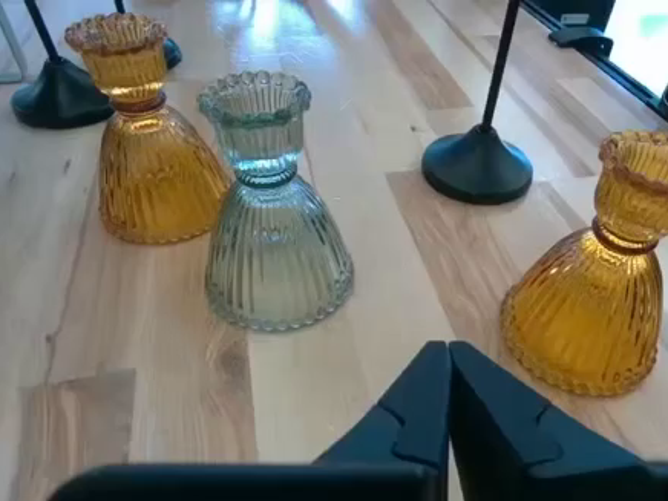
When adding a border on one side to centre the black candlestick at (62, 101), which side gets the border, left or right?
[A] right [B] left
B
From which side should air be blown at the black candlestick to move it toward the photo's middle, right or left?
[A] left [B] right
A
